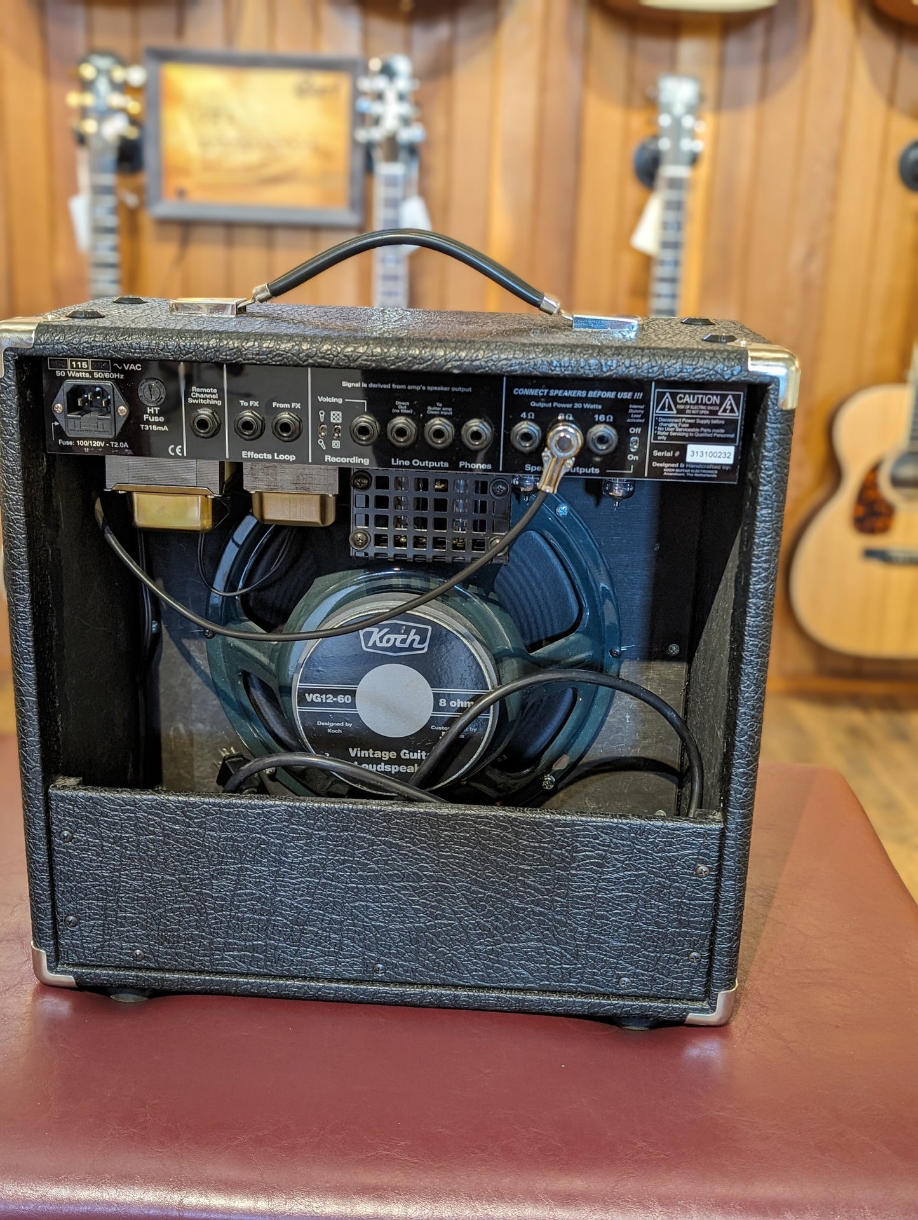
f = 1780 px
Which has the lower depth value, the point at (842, 864) or the amplifier control panel at (389, 416)?
The amplifier control panel at (389, 416).
What depth does the camera see the point at (193, 1003) at? (Unit: inches) No need to be exact.
43 inches.
Give me the depth of the point at (309, 815). (Unit: inches) No need to be exact.
42 inches.
Distance of the point at (329, 695) from the lens? (Unit: inches) No need to be exact.
44 inches.
